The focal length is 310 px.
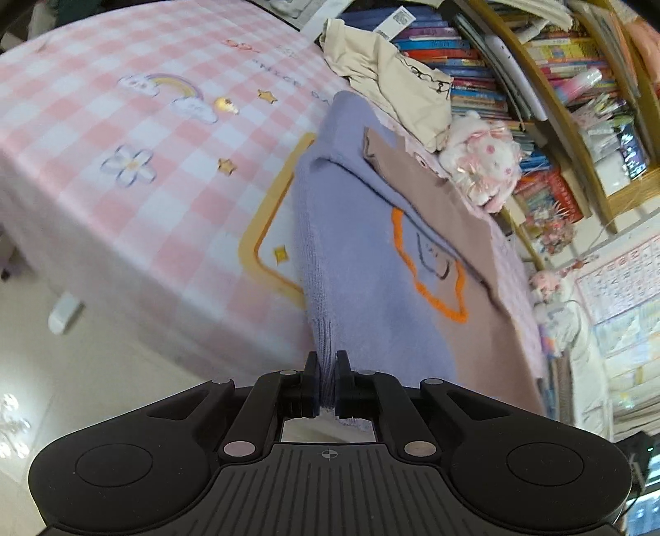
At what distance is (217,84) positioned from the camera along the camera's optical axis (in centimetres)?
24.7

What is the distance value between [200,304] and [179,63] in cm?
25.7

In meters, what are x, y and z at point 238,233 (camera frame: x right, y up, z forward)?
(-0.062, 0.034, 0.198)

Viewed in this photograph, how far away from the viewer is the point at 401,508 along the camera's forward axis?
1.67 inches

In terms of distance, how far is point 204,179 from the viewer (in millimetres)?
197

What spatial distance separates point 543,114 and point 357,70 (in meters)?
0.399

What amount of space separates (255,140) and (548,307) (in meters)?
0.743

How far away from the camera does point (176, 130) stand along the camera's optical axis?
195 mm

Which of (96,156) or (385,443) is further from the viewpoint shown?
(96,156)

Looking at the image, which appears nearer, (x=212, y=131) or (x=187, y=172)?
(x=187, y=172)

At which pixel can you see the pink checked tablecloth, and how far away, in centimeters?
(144, 165), 16.8 centimeters

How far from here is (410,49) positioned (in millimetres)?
512

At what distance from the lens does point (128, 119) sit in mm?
169

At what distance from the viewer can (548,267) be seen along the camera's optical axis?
0.801 metres

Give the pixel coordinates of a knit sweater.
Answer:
(371, 264)

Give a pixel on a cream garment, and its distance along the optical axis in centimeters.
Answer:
[396, 78], 49.4 centimeters

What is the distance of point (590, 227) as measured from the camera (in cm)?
68.9

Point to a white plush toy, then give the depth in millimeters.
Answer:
(483, 161), 534 millimeters

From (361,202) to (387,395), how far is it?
199 millimetres

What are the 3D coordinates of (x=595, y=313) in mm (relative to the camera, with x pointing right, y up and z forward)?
(1422, -157, 1204)

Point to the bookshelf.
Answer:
(557, 62)

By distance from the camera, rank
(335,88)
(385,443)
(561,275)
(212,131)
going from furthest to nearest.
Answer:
1. (561,275)
2. (335,88)
3. (212,131)
4. (385,443)
